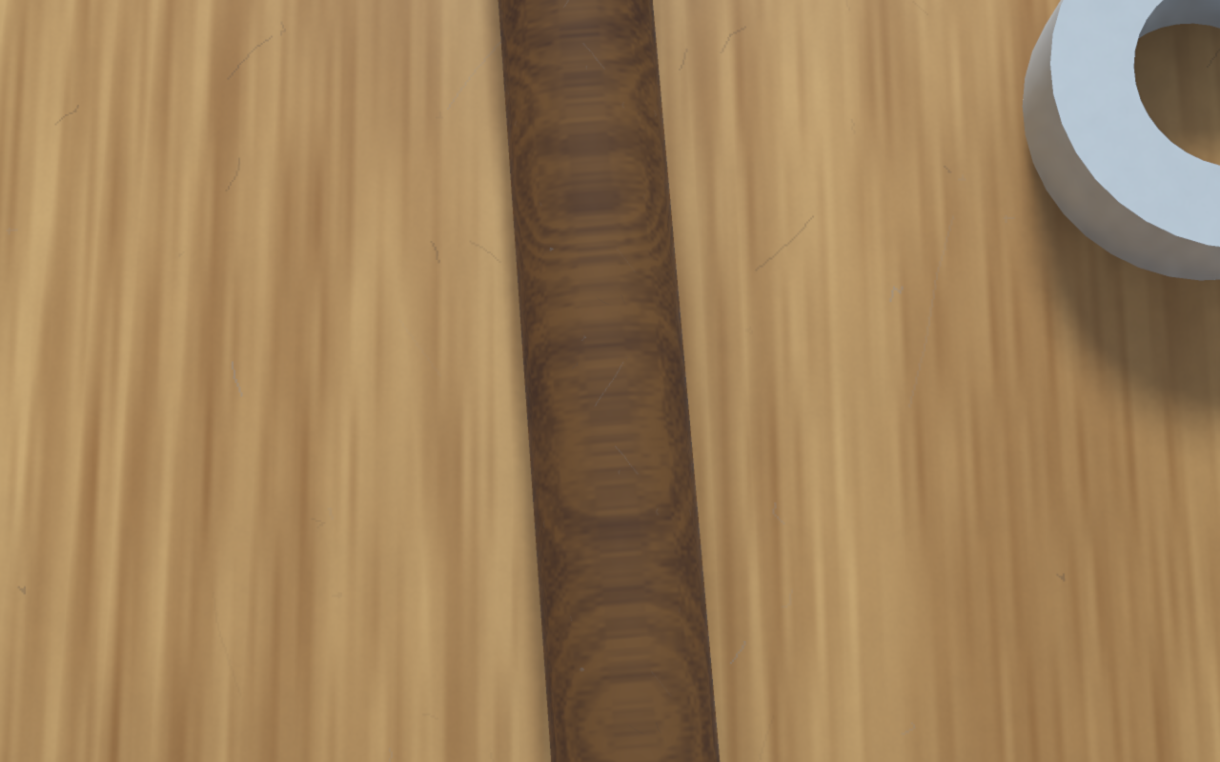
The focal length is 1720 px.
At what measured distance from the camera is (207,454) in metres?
0.278

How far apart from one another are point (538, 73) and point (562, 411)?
5.3cm

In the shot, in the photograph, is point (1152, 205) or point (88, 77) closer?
point (1152, 205)

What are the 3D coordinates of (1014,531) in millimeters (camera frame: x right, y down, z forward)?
(65, 24, 276)

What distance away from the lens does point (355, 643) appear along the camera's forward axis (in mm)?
272

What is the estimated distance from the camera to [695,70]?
29.1 centimetres

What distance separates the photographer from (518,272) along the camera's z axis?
26.9 centimetres

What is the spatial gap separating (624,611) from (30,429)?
104 mm

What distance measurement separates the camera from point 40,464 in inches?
10.95

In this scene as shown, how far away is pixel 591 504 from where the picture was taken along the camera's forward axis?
25.2 centimetres

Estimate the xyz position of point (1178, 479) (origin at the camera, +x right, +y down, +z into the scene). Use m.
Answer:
(0.091, 0.016, 0.277)

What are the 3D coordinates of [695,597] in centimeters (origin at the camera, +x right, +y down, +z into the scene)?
(1.3, 3.2, 25.4)

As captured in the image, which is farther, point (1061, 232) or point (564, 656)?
point (1061, 232)

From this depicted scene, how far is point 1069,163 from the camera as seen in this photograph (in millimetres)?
272

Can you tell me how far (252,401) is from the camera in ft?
0.919

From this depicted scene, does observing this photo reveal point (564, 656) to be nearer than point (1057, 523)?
Yes

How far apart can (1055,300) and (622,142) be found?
3.05 inches

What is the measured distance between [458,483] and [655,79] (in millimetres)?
72

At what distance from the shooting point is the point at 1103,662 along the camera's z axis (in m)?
0.272

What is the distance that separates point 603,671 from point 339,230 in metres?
0.089
